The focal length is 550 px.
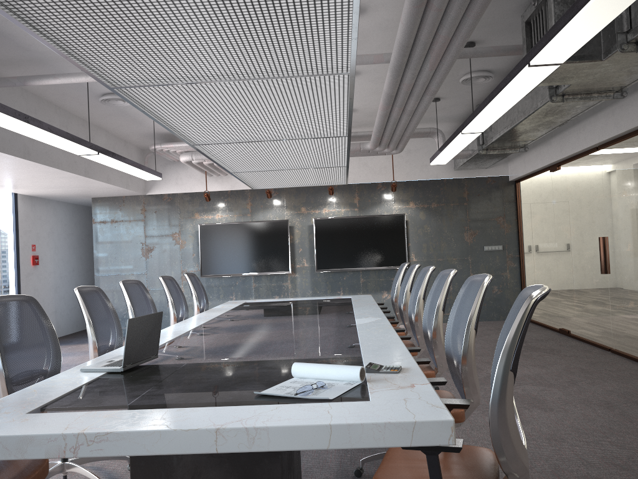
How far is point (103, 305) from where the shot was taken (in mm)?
4305

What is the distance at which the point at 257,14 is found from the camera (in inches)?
89.0

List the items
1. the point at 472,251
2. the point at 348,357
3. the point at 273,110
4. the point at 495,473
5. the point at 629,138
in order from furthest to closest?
the point at 472,251
the point at 629,138
the point at 273,110
the point at 348,357
the point at 495,473

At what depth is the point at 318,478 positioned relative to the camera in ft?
10.7

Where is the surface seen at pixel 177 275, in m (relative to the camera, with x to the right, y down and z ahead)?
(-2.55, 0.64, 9.95)

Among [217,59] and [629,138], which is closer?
[217,59]

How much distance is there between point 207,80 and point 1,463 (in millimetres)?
2106

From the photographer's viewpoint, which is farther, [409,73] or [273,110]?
[409,73]

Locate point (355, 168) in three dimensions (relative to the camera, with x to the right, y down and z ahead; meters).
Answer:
(0.65, -1.26, 9.85)

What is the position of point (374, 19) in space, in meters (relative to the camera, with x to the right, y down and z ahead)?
(0.49, -1.93, 4.83)

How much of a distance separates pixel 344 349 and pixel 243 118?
1.78 meters

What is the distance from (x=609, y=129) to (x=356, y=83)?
287 cm

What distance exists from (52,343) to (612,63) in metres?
4.48

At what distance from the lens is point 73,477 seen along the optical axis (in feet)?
11.4

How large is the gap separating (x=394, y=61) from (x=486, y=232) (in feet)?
19.6

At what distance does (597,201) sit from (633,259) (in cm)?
102

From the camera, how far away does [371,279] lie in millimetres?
9798

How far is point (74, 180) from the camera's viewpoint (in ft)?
26.0

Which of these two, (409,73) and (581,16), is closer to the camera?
(581,16)

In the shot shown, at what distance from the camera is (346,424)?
6.12 ft

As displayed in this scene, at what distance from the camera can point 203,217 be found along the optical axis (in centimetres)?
995

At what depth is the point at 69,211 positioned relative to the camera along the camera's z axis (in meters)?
11.0

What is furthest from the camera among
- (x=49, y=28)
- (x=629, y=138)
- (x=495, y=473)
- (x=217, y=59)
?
(x=629, y=138)
